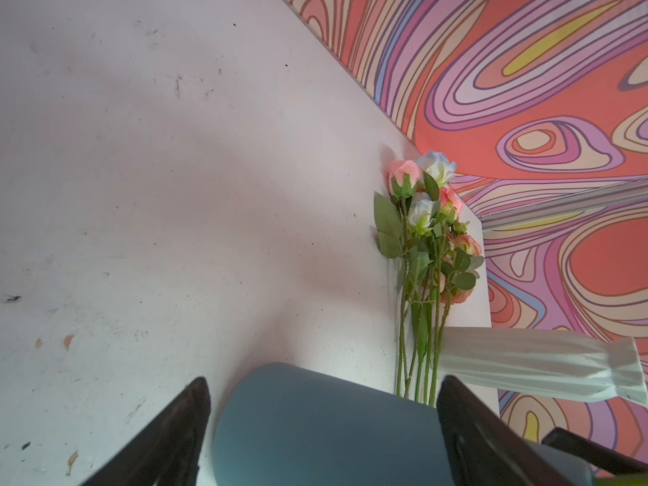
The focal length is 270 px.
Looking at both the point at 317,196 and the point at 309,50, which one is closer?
the point at 317,196

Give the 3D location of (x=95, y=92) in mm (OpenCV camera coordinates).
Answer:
(-165, -102, 194)

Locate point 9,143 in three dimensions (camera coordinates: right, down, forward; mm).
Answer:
(-188, -56, 161)

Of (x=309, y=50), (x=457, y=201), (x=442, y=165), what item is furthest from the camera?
(x=457, y=201)

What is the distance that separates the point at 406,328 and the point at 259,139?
0.332 m

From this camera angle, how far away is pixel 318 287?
0.314 metres

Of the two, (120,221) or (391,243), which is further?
(391,243)

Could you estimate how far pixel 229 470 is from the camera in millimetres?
193

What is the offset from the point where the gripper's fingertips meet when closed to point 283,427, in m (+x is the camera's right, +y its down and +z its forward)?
(-0.026, 0.062, 0.082)

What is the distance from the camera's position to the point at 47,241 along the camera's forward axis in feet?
0.542

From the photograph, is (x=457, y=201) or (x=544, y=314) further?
(x=544, y=314)

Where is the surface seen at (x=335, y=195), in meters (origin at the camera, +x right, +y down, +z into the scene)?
(0.016, -0.060, 0.364)

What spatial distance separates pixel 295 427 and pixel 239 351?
0.283 ft

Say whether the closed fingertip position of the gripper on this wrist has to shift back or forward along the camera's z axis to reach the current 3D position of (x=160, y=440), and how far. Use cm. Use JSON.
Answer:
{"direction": "back", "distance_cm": 2.8}

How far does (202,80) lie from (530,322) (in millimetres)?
835

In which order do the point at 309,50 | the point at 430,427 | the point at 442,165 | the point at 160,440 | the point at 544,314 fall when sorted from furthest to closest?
the point at 544,314
the point at 442,165
the point at 309,50
the point at 430,427
the point at 160,440

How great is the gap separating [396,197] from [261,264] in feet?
0.906

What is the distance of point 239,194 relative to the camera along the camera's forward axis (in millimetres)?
262

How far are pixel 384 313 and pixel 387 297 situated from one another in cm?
2.3

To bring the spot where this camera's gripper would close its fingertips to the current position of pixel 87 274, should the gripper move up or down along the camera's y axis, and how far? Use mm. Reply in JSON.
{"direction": "up", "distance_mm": 30}

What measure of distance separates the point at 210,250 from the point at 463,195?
722 millimetres

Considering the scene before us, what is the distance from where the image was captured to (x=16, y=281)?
15.4cm

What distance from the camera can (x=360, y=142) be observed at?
16.82 inches

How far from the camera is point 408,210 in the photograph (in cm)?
44.9

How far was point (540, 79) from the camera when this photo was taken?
1.498 ft

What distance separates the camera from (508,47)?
41.9cm

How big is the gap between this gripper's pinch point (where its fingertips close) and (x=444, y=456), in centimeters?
7.7
